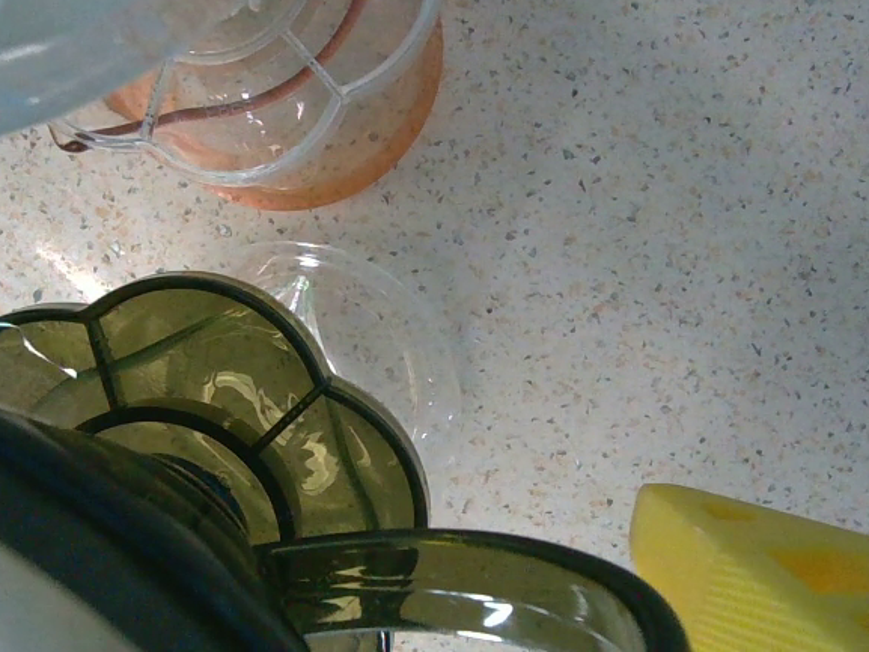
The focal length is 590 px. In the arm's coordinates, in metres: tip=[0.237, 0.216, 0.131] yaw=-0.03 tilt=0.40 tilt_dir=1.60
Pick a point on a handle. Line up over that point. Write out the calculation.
Handle: pixel (494, 588)
Where the gripper would land: (407, 515)
Error right in the picture ≈ 0.011 m
Error up in the picture ≈ 0.002 m
Picture right, in the arm's axes = (cos(yaw), sin(yaw)) = (cos(-0.03), sin(-0.03)) = (1.000, -0.030)
Picture up, in the arm's axes = (-sin(yaw), cos(yaw)) = (0.030, 1.000)
Move = error right * picture right + error up * picture up = 0.011 * (1.000, -0.030) + 0.002 * (0.030, 1.000) = (0.011, 0.002) m
New position = tip + move = (0.237, 0.216) + (0.011, 0.002) = (0.248, 0.218) m
Distance to move = sqrt(0.011^2 + 0.002^2) = 0.011 m
Lined up before moving (within 0.02 m)? 0.011 < 0.02, so yes
